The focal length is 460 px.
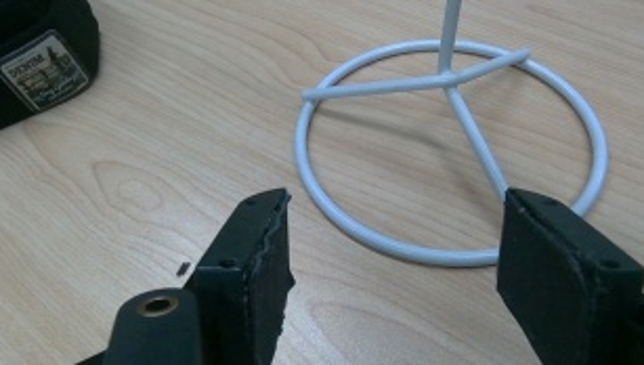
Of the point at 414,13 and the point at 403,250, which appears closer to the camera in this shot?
the point at 403,250

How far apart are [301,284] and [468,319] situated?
0.060 meters

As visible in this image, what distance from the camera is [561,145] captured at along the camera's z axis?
0.636ft

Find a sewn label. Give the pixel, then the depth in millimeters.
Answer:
(43, 70), 231 millimeters

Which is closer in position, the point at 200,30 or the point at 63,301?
the point at 63,301

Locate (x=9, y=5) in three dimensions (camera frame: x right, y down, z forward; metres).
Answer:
(-0.142, -0.081, 0.219)

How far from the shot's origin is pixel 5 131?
9.37 inches

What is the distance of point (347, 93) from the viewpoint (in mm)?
210

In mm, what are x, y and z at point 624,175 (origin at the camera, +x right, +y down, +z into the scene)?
(126, -3, 180)

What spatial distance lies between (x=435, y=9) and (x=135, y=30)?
18.2cm

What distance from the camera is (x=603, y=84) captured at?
215 millimetres

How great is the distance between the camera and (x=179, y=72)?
25.5 centimetres

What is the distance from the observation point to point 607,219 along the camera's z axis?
0.168m

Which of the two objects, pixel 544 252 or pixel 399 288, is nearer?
pixel 544 252

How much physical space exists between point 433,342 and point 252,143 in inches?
4.69

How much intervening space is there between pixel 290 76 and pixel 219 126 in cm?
4.8

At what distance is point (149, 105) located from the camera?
0.239m

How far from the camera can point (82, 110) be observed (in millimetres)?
242
